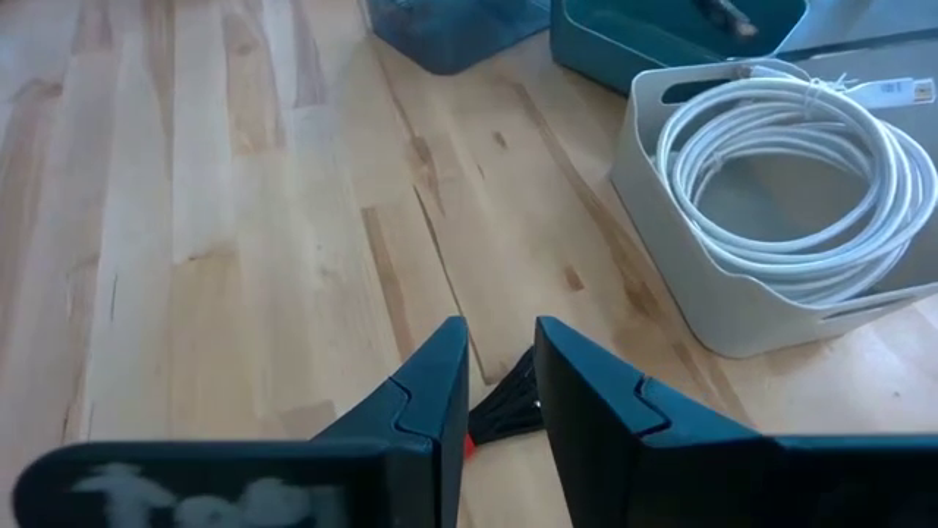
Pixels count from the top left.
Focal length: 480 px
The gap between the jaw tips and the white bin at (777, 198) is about three hundred fifty-five millimetres.
